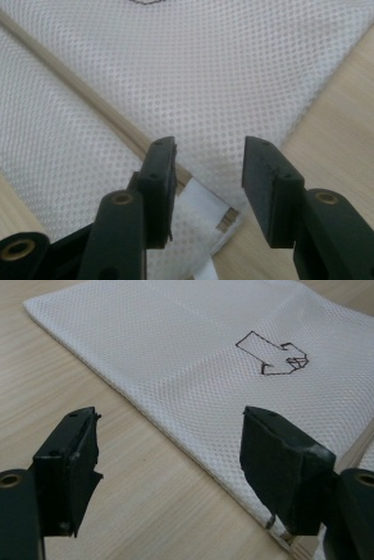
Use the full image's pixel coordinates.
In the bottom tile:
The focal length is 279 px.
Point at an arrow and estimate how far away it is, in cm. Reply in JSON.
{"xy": [272, 354], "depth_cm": 27.6}
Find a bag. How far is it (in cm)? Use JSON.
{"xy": [209, 335], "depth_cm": 28.8}
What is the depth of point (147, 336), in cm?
27.8
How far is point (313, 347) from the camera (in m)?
0.290
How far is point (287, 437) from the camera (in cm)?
7.8
